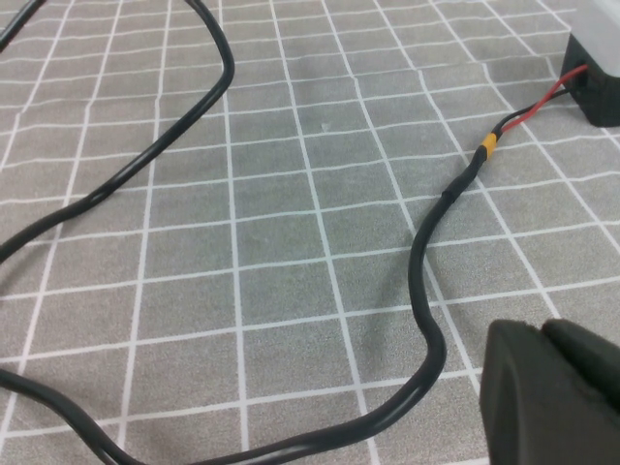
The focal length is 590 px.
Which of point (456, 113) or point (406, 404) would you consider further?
point (456, 113)

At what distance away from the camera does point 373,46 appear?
1.548ft

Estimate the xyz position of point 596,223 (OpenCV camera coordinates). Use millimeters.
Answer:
(145, -8, 304)

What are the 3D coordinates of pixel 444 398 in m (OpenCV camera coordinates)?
(0.054, 0.066, 0.242)

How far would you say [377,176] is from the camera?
1.148 feet

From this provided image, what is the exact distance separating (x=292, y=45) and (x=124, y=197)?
0.681ft

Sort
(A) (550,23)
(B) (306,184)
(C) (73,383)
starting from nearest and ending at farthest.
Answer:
1. (C) (73,383)
2. (B) (306,184)
3. (A) (550,23)

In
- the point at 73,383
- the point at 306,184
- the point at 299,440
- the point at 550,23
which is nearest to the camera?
the point at 299,440

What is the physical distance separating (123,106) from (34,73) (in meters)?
0.112

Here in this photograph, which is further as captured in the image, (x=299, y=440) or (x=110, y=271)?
(x=110, y=271)

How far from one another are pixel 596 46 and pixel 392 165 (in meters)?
0.142

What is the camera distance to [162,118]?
1.368ft

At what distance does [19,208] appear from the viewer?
36.0cm

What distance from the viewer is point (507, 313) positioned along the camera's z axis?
0.268 metres

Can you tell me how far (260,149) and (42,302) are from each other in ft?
0.520

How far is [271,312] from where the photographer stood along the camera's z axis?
283 mm

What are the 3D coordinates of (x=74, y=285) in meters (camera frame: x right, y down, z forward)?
(-0.124, 0.025, 0.310)

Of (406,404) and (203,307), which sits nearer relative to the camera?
(406,404)

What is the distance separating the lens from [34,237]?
1.094ft

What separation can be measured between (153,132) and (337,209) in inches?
6.05

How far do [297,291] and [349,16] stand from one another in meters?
0.314

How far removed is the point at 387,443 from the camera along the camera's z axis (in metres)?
0.230

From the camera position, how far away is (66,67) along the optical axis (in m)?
0.490
